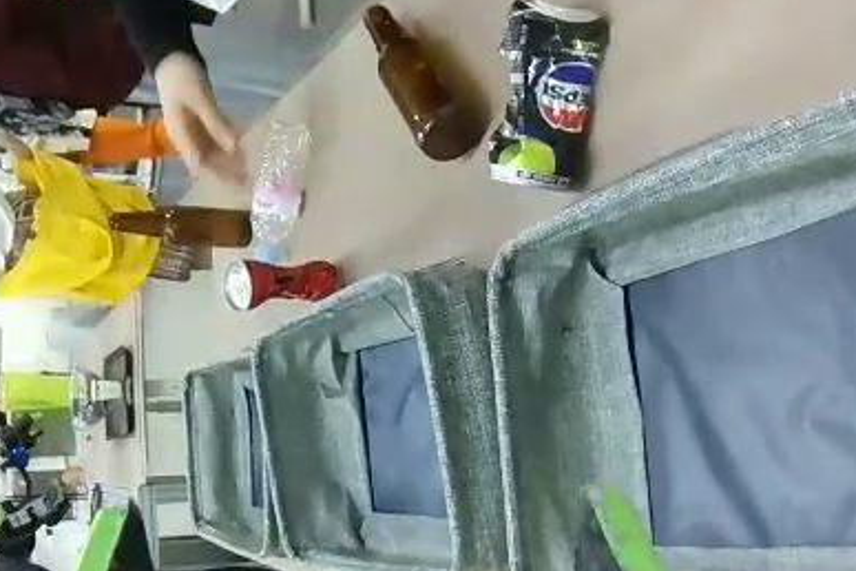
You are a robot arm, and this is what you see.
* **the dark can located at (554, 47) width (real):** 57 millimetres.
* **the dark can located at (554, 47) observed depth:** 497 millimetres.
